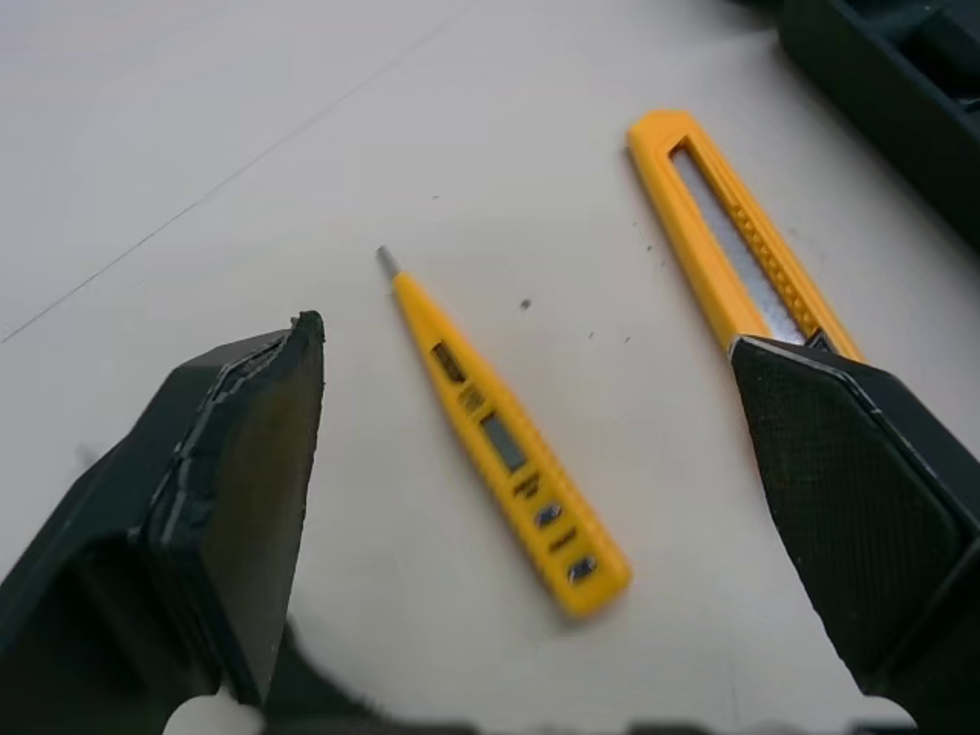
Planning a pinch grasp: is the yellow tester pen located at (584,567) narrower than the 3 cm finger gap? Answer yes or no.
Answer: yes
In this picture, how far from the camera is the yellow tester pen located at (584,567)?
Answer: It's roughly 14 cm from the lens.
